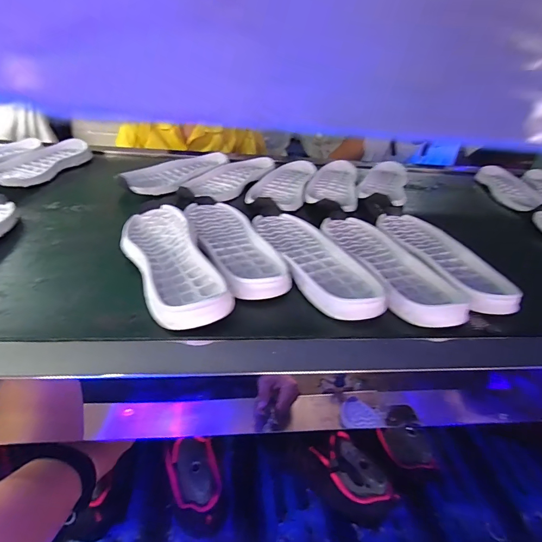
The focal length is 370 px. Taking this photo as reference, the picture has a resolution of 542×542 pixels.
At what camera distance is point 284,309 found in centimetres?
42.3

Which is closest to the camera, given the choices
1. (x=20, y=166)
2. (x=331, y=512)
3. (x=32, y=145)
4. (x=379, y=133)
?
(x=331, y=512)

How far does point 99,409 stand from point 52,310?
1.116 ft

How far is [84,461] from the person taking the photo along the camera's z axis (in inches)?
16.03

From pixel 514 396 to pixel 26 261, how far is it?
2.985ft

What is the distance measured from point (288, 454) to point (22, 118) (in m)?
1.602

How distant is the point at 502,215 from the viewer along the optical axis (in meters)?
0.769

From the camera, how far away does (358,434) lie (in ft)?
2.260

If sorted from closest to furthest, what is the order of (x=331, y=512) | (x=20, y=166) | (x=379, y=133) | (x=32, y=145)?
(x=331, y=512) → (x=20, y=166) → (x=32, y=145) → (x=379, y=133)

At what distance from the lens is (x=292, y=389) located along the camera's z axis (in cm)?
66.5

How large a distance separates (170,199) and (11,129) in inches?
47.48

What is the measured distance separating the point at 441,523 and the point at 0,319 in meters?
0.701

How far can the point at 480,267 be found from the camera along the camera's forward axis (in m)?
0.513

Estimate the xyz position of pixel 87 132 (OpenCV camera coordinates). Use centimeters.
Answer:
(-88.4, -66.4, 177.6)

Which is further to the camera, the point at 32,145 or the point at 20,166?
the point at 32,145

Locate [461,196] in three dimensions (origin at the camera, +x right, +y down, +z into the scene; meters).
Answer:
(0.447, -0.175, 0.866)

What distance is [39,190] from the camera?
68.1 cm

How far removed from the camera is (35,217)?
1.845 ft

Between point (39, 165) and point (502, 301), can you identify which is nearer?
point (502, 301)

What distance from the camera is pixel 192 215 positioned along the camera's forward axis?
0.606 m

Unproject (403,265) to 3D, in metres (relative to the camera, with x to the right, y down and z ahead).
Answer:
(0.181, -0.008, 0.507)

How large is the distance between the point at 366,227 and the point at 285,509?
47.6cm
